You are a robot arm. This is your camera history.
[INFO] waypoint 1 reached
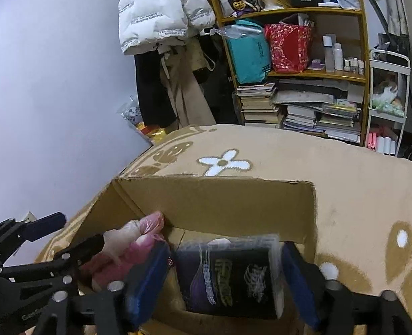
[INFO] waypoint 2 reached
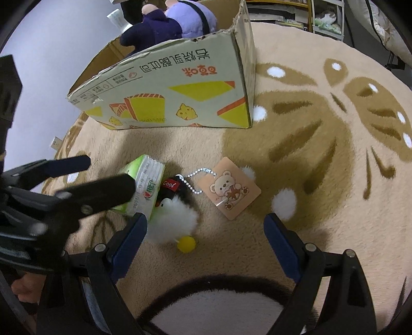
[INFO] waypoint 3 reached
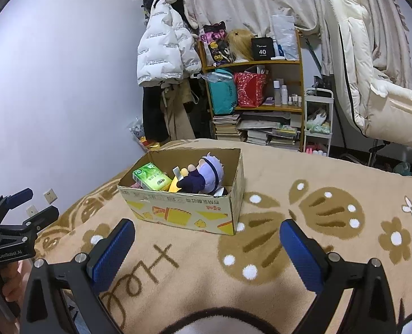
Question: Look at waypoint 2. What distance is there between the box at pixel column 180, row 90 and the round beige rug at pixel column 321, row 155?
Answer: The Euclidean distance from the box at pixel column 180, row 90 to the round beige rug at pixel column 321, row 155 measures 5.8 inches.

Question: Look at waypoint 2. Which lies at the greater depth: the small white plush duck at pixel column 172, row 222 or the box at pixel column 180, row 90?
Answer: Measured from the camera, the farther of the small white plush duck at pixel column 172, row 222 and the box at pixel column 180, row 90 is the small white plush duck.

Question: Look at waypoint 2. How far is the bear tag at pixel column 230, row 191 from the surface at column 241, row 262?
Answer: distance from the bear tag at pixel column 230, row 191 to the surface at column 241, row 262 is roughly 2.6 inches

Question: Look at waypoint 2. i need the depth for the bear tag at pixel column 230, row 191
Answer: The distance from the camera to the bear tag at pixel column 230, row 191 is 5.7 inches.

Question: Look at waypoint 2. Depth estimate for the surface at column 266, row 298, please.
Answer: As far as I can tell, the surface at column 266, row 298 is 3.9 inches from the camera.

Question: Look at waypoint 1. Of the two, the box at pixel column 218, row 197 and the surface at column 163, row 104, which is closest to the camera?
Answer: The box at pixel column 218, row 197 and the surface at column 163, row 104 differ in depth, and the closer of them is the box at pixel column 218, row 197.

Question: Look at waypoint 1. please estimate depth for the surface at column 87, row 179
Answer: The scene depth at the surface at column 87, row 179 is 44.0 inches.

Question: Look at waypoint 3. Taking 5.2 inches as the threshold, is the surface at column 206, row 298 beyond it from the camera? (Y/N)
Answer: Y

